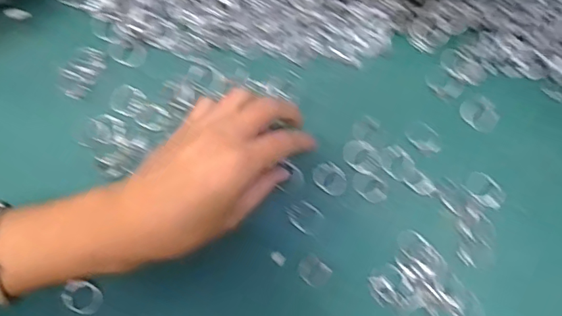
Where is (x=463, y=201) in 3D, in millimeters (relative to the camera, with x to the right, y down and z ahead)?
(138, 33, 363)

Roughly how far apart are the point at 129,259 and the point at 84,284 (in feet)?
0.291

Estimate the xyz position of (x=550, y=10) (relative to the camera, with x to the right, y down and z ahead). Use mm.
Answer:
(212, -116, 380)

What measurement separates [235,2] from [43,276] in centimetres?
23.1

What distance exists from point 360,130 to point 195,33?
0.489 feet

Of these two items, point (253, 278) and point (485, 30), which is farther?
point (485, 30)

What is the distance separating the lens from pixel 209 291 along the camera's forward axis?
13.62 inches

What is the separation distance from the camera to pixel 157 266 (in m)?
0.336

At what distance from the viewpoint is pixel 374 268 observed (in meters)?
0.346

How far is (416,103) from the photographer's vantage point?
0.380 m

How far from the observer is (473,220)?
35.9 cm

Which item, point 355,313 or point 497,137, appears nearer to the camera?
point 355,313

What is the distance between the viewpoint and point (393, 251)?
35.0cm

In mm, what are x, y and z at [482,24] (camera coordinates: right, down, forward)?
(162, -107, 386)

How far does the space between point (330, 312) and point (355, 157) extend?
11.5 cm

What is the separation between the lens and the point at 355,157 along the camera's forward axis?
36.7 centimetres

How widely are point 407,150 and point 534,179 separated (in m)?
0.099

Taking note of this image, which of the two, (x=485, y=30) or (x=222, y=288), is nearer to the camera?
(x=222, y=288)

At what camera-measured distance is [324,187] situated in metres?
0.359

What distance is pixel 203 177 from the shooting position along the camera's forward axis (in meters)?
0.267

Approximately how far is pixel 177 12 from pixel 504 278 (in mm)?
319
